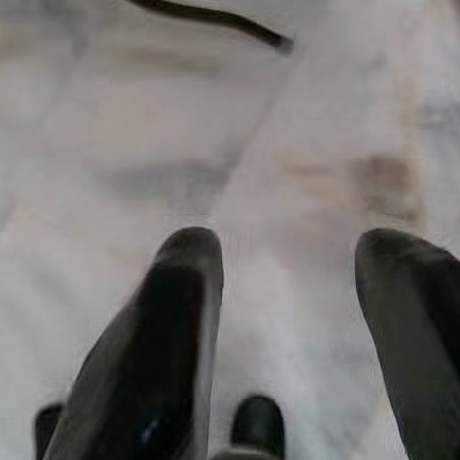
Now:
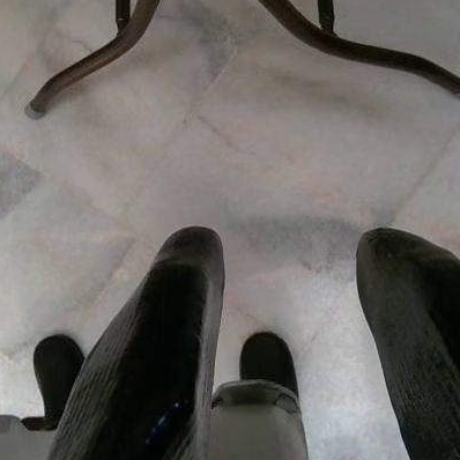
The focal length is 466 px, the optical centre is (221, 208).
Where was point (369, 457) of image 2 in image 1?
[239, 361]
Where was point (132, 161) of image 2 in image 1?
[8, 137]
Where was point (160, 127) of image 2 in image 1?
[32, 106]
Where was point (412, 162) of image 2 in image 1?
[251, 108]
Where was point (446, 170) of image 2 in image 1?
[280, 111]
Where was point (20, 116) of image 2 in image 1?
out of view
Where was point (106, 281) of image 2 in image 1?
out of view
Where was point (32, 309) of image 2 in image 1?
out of view
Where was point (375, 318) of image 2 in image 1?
on the gripper
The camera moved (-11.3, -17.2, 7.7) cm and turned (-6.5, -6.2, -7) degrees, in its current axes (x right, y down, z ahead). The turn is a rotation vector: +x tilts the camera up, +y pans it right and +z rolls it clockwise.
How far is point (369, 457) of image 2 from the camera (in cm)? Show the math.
In image 1: (239, 361)
Lens distortion: small
With the camera's turn undone = (239, 361) rotated by (6.5, 6.2, 7) degrees = (273, 309)
Parallax in y = 309 - 457 = -148 px
Pixels from centre = 309 - 208 = 101 px
Depth = (focal length * move down - pixels from centre * move ahead) / parallax = (466 * (-17.2) - 101 * 7.7) / (-148) = (-8015.2 - 777.7) / (-148) = -8792.9 / (-148) = 59.4 cm
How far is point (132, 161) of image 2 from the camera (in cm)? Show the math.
In image 1: (8, 137)
Lens distortion: small
With the camera's turn undone = (8, 137) rotated by (6.5, 6.2, 7) degrees = (75, 64)
Parallax in y = 64 - 161 = -97 px
Pixels from centre = 64 - 208 = -144 px
Depth = (focal length * move down - pixels from centre * move ahead) / parallax = (466 * (-17.2) - (-144) * 7.7) / (-97) = (-8015.2 - (-1108.8)) / (-97) = -6906.4 / (-97) = 71.2 cm
